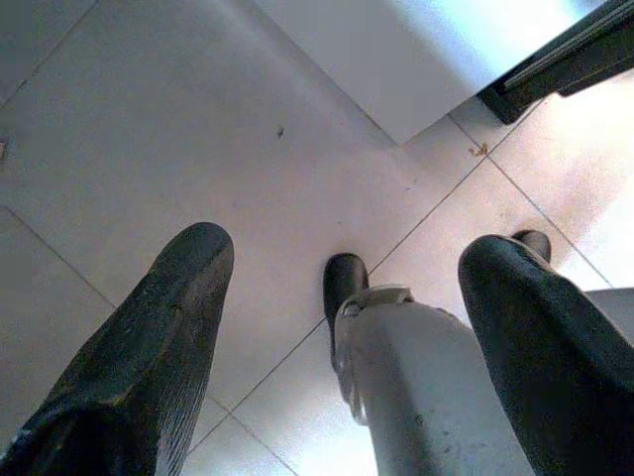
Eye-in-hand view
Prompt: How far into the scene is the surface at <370, 140>, counting from the camera (centimeters)?
Response: Around 61.1 cm.

Prompt: How far into the scene is the surface at <353, 146>, counting from the camera (centimeters)?
Response: Around 61.1 cm.

Prompt: How far into the scene is the surface at <200, 293>, counting from the camera (centimeters)?
Response: Around 7.7 cm.

Prompt: How far into the scene is the surface at <151, 74>, counting from the camera (centimeters)?
Response: Around 60.4 cm.

Prompt: How far into the scene is the surface at <420, 150>, counting from the camera (centimeters)?
Response: Around 61.3 cm.

Prompt: How far into the scene is the surface at <252, 306>, counting from the camera (centimeters)?
Response: Around 61.8 cm.

Prompt: distance camera the surface at <161, 56>
(in centimeters)
Response: Around 60.3 cm.

Prompt: Give me the direct distance from the surface at <252, 306> to the surface at <420, 150>. (in centimeters)
Response: Around 35.0 cm.

